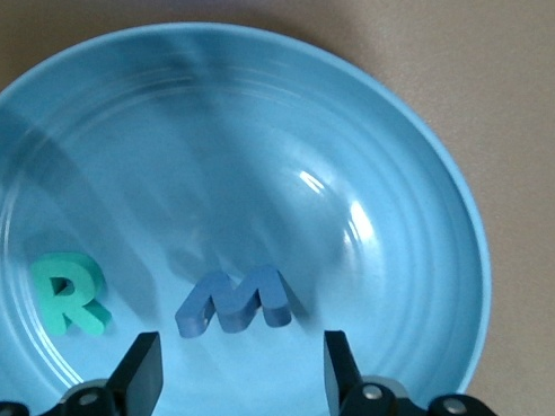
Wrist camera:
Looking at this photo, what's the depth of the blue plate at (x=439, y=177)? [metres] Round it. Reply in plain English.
The distance from the camera to the blue plate at (x=439, y=177) is 0.14 metres.
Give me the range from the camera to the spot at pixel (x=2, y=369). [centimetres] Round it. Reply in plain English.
From where the picture was taken, the spot at pixel (x=2, y=369) is about 17 centimetres away.
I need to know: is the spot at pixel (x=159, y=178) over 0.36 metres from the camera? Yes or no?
no
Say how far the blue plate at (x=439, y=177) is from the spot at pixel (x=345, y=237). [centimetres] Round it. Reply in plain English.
The Euclidean distance from the blue plate at (x=439, y=177) to the spot at pixel (x=345, y=237) measures 4 centimetres.
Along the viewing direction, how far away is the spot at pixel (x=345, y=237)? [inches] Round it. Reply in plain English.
Seen from the camera, the spot at pixel (x=345, y=237) lies at a depth of 6 inches.
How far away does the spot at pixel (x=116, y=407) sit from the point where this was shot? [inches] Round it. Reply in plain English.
Relative to the camera, the spot at pixel (x=116, y=407) sits at a depth of 5 inches.
